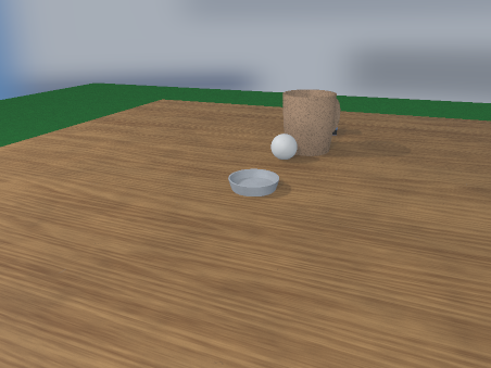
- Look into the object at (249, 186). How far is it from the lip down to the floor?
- 1 cm
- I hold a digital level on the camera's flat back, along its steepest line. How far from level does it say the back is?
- 68°
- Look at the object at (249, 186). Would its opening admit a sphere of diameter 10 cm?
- no
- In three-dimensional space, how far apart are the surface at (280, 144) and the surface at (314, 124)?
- 6 cm
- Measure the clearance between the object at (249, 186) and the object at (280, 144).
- 7 cm
